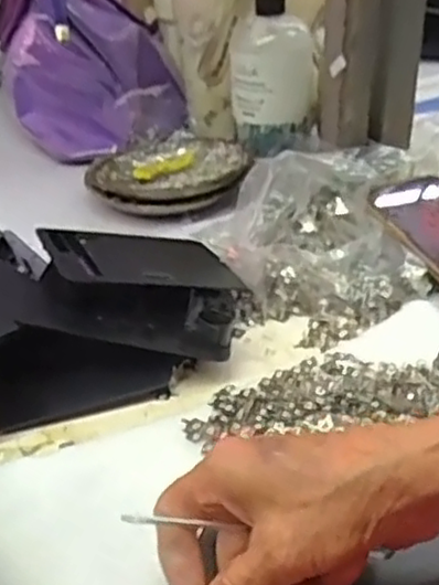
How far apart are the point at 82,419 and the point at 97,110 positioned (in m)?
0.398

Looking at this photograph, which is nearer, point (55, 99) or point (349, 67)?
point (349, 67)

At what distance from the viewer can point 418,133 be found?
783 mm

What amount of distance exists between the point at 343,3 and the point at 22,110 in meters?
0.354

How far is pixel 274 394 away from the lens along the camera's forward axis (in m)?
0.442

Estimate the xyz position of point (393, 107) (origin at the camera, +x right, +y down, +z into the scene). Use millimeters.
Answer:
(142, -150, 642)

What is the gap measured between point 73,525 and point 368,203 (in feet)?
1.091

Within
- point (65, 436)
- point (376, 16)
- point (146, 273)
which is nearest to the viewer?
point (65, 436)

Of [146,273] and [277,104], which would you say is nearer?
[146,273]

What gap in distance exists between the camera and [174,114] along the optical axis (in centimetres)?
73.8

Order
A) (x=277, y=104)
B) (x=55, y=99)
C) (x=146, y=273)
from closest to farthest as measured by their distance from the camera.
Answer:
1. (x=146, y=273)
2. (x=277, y=104)
3. (x=55, y=99)

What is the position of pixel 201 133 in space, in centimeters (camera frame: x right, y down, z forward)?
(-1.9, -15.7, 77.1)

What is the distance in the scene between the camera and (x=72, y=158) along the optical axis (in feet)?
2.505

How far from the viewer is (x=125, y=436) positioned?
16.88 inches

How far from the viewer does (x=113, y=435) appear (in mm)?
429

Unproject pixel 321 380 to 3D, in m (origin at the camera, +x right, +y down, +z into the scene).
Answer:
(0.061, 0.053, 0.450)

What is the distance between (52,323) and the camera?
0.456 meters

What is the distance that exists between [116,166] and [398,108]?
25.8cm

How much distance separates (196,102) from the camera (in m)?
0.759

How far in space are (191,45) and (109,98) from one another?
0.297 feet

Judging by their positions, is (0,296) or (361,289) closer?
(0,296)

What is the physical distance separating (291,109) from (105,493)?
424 mm

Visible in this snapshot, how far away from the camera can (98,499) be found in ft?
1.263
